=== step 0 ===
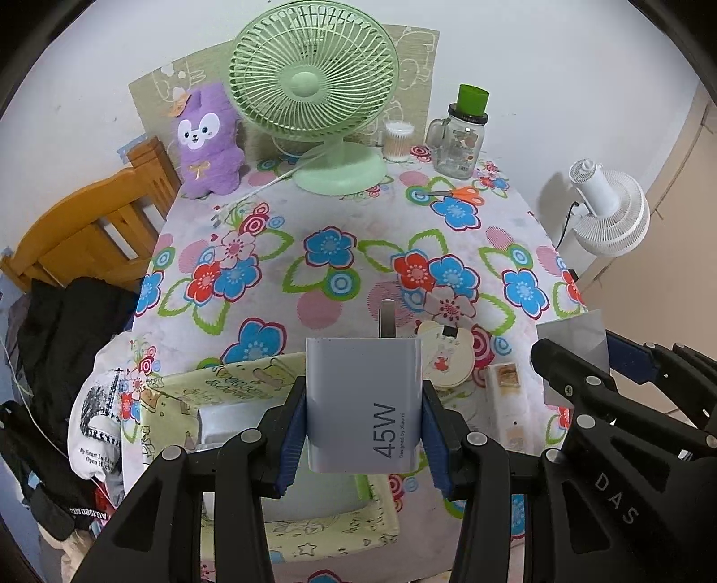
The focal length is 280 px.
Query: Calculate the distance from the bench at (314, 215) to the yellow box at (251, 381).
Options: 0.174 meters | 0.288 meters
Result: 0.288 meters
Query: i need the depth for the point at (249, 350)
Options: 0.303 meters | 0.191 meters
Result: 0.303 meters
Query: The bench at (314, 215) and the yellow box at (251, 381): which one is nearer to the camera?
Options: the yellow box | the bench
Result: the yellow box
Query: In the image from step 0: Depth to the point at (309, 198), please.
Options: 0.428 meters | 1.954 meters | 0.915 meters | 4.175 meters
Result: 0.428 meters
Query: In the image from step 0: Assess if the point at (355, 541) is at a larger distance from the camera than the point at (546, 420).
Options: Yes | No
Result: No
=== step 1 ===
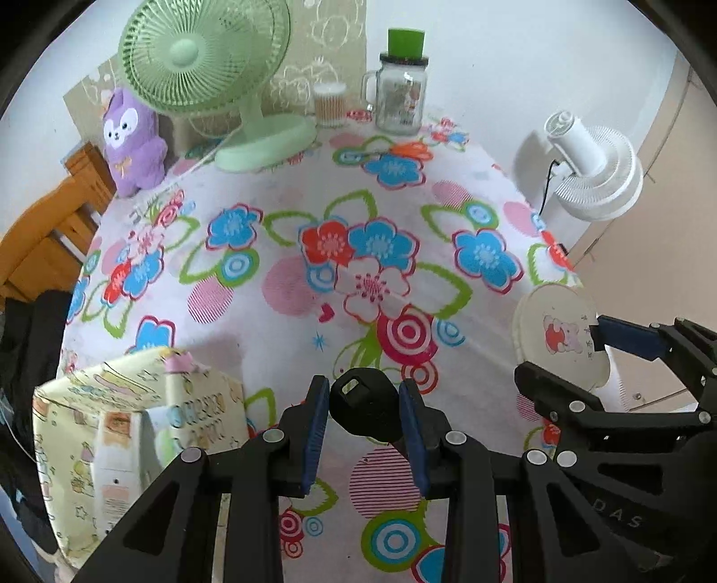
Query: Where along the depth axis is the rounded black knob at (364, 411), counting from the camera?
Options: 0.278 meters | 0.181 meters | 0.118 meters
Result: 0.118 meters
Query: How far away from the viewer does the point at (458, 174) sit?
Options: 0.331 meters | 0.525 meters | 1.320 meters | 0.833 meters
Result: 0.331 meters
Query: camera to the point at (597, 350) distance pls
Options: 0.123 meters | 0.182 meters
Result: 0.123 meters
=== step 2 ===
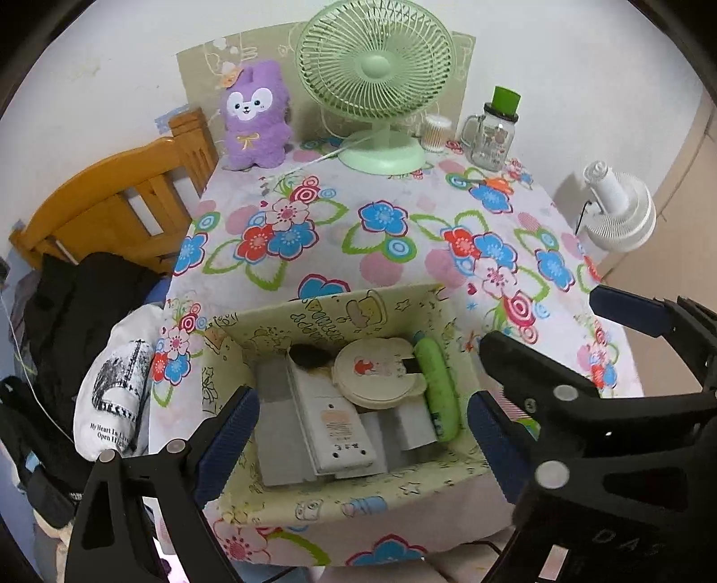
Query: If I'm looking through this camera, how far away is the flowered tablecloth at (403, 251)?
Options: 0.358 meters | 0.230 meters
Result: 0.358 meters
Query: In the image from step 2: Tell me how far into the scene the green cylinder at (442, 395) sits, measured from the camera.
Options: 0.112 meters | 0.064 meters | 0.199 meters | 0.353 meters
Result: 0.199 meters
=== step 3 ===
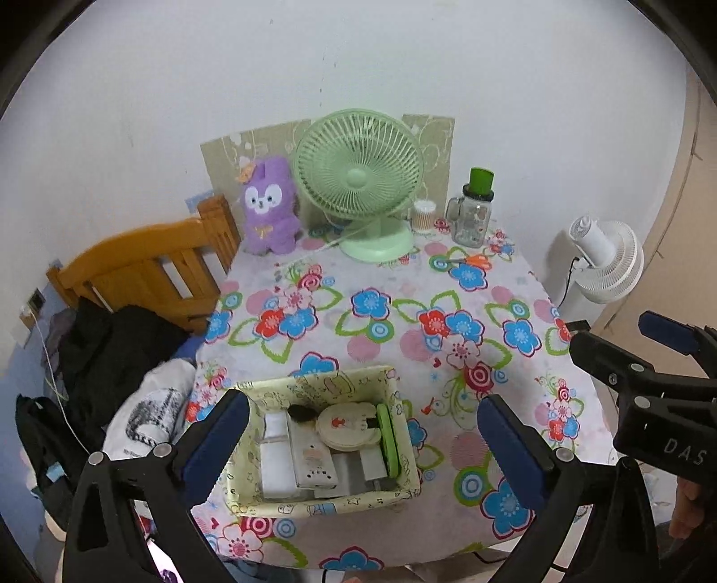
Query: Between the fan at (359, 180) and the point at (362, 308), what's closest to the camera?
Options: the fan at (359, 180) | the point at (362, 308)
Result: the fan at (359, 180)
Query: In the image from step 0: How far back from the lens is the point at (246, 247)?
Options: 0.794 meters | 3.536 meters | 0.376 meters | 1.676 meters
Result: 0.376 meters
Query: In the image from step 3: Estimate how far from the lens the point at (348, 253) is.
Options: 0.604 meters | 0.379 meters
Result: 0.604 meters
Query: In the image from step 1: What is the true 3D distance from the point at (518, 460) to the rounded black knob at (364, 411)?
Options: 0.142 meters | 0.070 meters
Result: 0.070 meters
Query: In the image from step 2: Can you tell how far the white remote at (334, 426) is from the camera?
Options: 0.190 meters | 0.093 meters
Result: 0.190 meters
